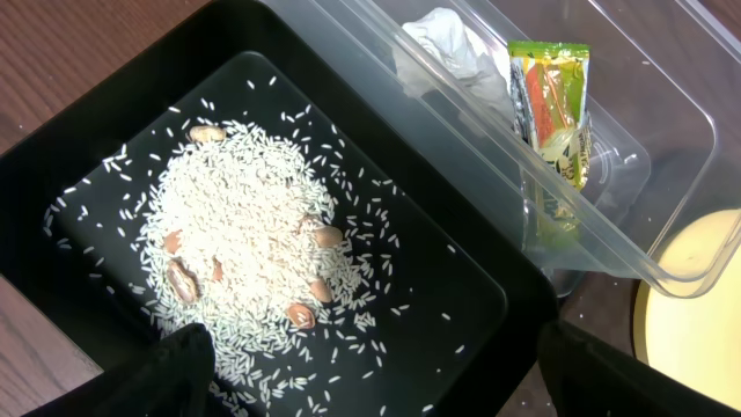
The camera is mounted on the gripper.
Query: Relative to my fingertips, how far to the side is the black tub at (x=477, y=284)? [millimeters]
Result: right 69 mm
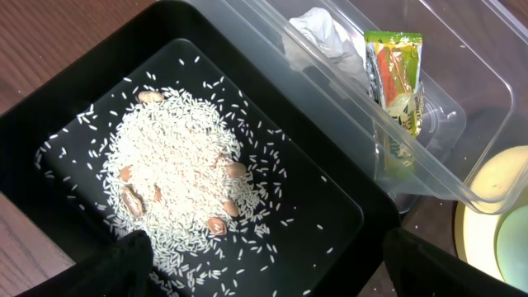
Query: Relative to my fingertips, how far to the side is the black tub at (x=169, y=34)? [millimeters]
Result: left 86 mm
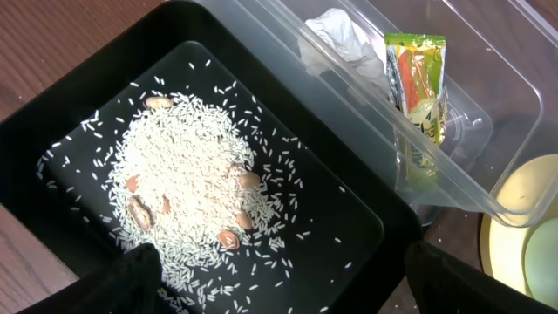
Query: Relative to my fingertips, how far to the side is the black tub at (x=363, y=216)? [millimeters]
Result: right 72 mm
